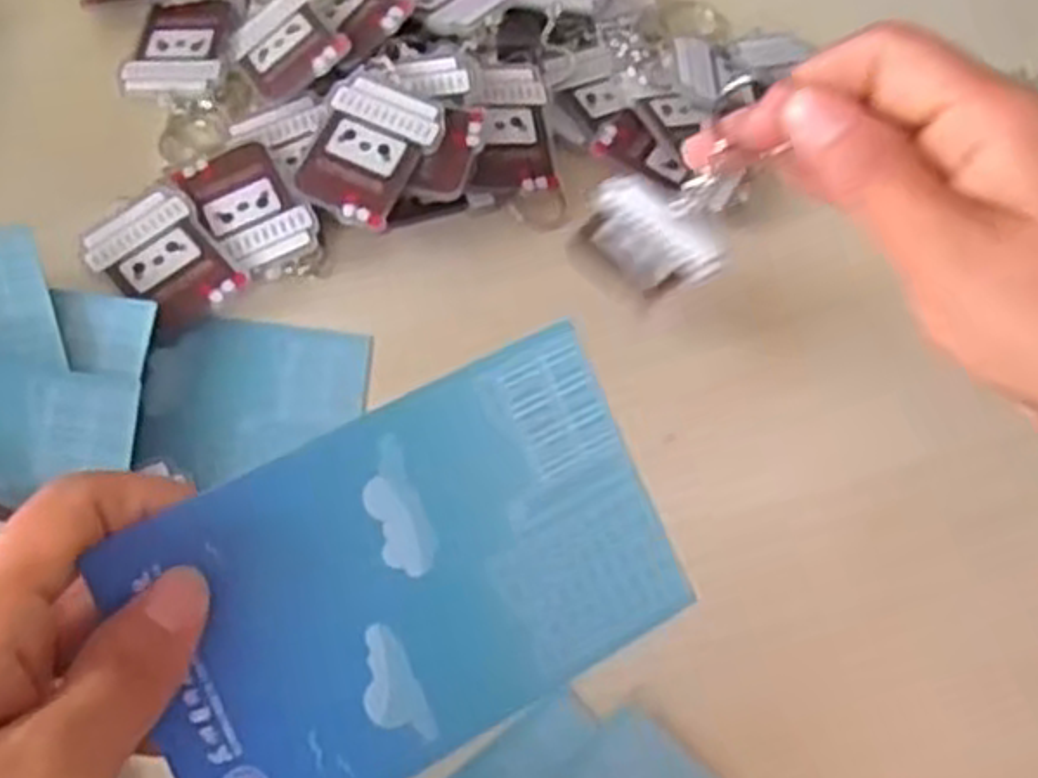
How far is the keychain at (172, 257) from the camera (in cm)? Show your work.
Endpoints: (119, 207), (198, 323)
Actual size ≈ 4.6 cm
Size in pixels = √((198 − 119)² + (323 − 207)²) = 140 px
Focal length ≈ 1200 px
Depth = focal length × actual size / size in pixels = 1200 × 4.6 / 140 = 39.4 cm
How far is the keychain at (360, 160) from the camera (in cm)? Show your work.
Endpoints: (397, 87), (341, 220)
Actual size ≈ 4.9 cm
Size in pixels = √((397 − 341)² + (220 − 87)²) = 144 px
Depth = focal length × actual size / size in pixels = 1200 × 4.9 / 144 = 40.8 cm
